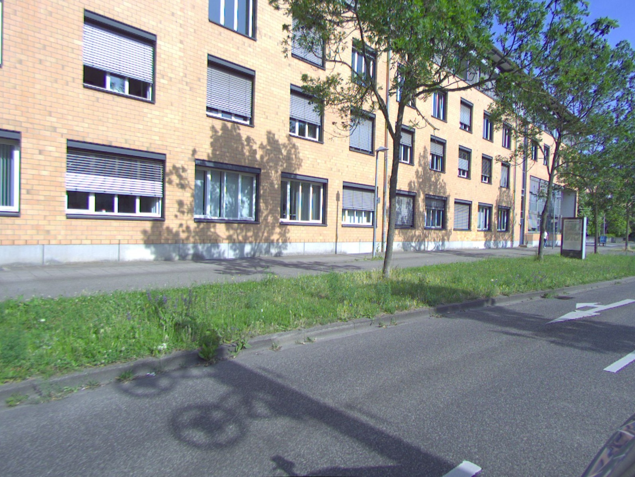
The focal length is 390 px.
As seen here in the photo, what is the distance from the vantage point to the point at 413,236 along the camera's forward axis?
2291 centimetres

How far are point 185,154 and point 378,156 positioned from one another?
783 centimetres

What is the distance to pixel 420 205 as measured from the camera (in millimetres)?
23285

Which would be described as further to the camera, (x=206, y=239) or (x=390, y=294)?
(x=206, y=239)

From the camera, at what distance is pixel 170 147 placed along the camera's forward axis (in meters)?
12.6

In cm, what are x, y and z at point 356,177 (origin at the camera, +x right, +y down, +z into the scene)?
(189, -286, 1913)

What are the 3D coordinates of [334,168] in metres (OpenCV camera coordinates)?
(0.78, -3.10, 18.05)

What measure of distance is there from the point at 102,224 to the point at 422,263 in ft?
35.7

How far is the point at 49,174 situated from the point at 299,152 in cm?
905

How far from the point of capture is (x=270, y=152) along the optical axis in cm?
1545

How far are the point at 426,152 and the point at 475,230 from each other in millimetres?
8373

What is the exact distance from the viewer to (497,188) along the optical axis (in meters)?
31.1

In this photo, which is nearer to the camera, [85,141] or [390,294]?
[390,294]

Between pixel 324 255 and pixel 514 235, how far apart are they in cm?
2432

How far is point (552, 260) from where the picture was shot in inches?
735

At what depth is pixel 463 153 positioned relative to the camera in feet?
90.4

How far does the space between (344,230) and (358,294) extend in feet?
35.9

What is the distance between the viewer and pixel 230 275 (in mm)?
8568

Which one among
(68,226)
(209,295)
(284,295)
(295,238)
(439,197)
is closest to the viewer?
(209,295)

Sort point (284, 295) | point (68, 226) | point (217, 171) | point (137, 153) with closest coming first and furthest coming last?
point (284, 295) < point (68, 226) < point (137, 153) < point (217, 171)

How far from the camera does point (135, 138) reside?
38.9 ft

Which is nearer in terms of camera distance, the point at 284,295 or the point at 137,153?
the point at 284,295

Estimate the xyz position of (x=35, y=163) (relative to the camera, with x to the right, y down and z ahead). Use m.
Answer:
(-7.32, -1.86, 10.13)
